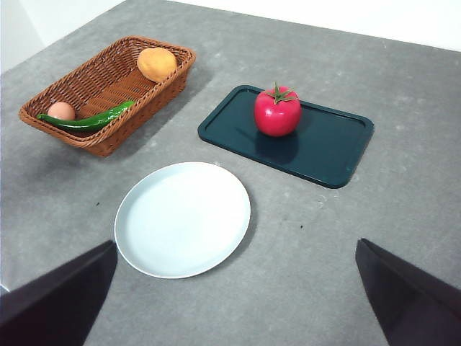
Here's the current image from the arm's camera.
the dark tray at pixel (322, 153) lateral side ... right
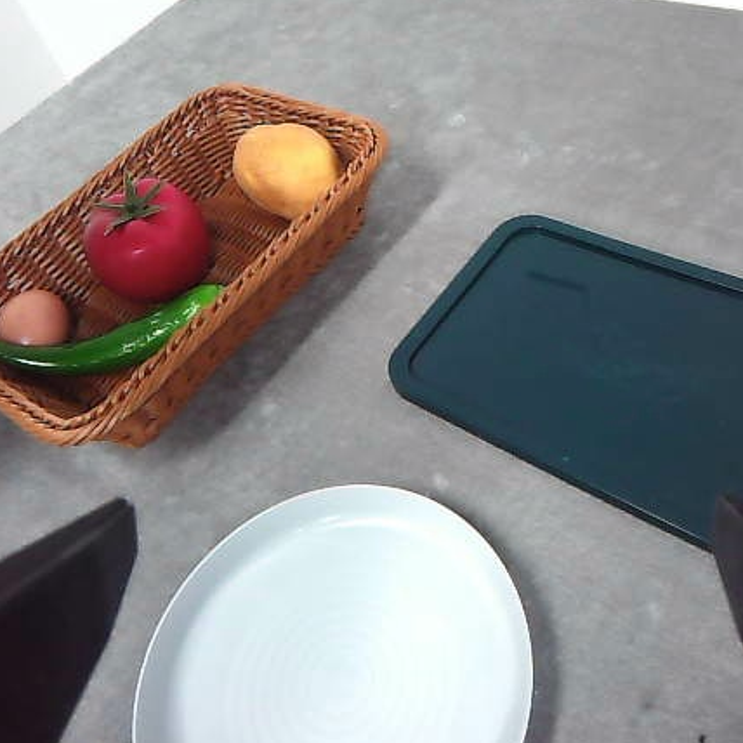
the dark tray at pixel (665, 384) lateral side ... right
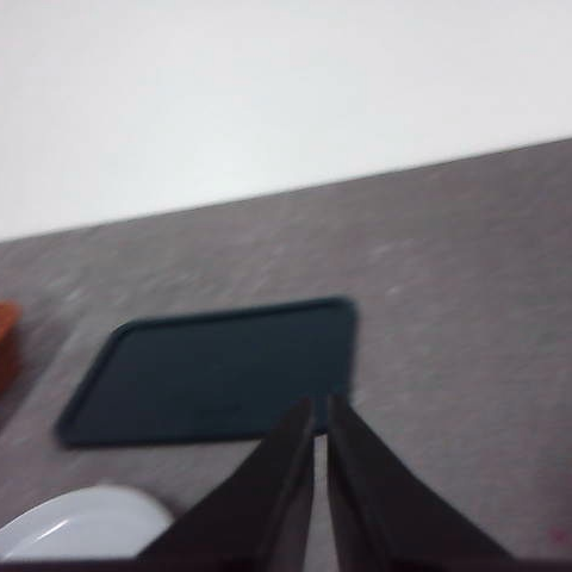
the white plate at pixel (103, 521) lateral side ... left
